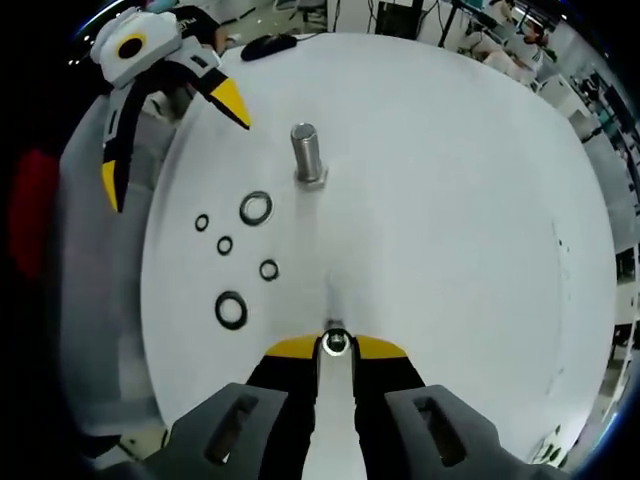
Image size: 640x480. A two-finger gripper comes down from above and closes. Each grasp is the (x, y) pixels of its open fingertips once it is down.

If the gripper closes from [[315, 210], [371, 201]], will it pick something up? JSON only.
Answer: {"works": false, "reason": "misses"}

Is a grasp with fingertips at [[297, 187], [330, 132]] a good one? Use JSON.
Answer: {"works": true}

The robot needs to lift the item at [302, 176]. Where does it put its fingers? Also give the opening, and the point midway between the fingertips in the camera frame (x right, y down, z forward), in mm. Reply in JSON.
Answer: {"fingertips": [[282, 162], [332, 153]], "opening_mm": 41, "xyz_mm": [-16, -70, 160]}

